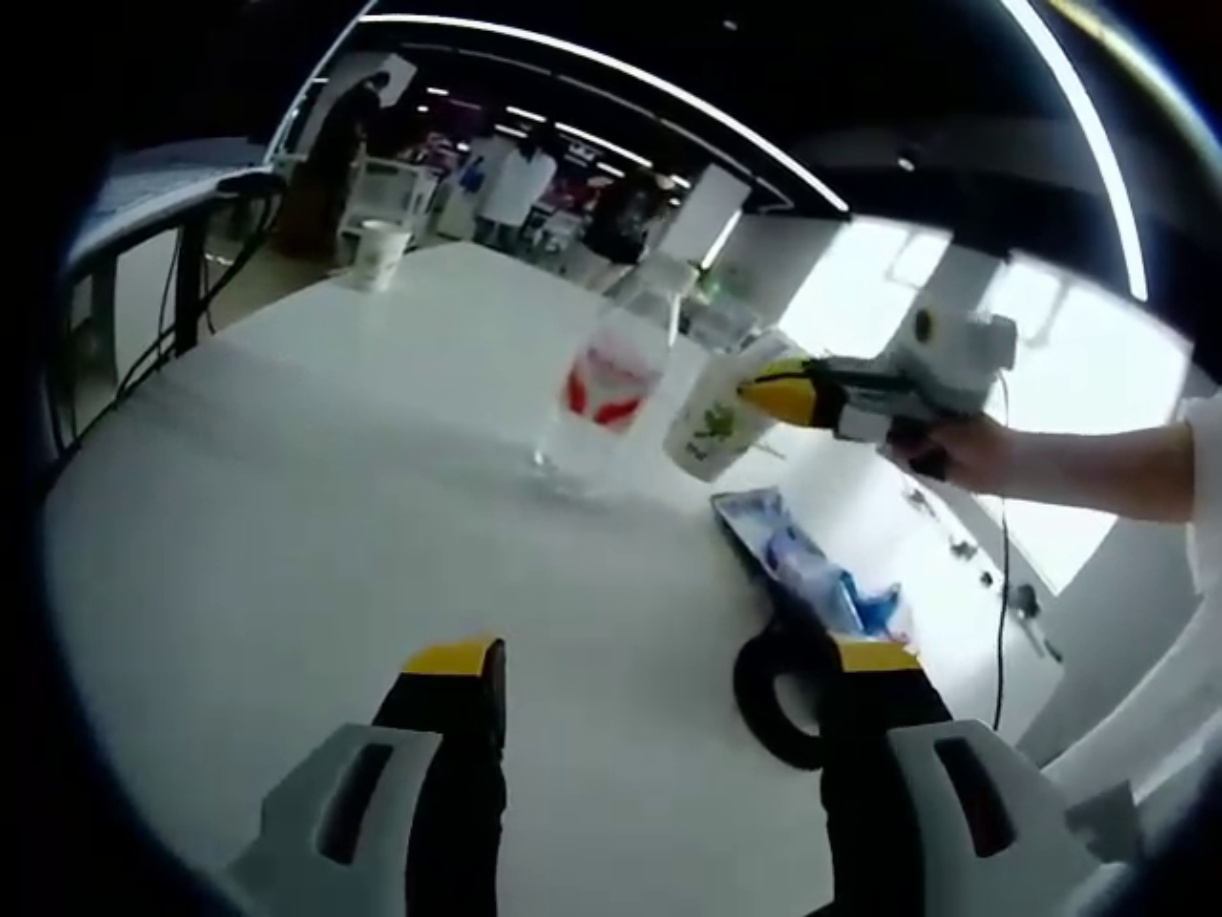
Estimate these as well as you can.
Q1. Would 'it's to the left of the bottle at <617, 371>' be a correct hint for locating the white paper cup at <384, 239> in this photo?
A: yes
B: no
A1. A

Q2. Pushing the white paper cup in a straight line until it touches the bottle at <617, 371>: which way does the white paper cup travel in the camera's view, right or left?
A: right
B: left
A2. A

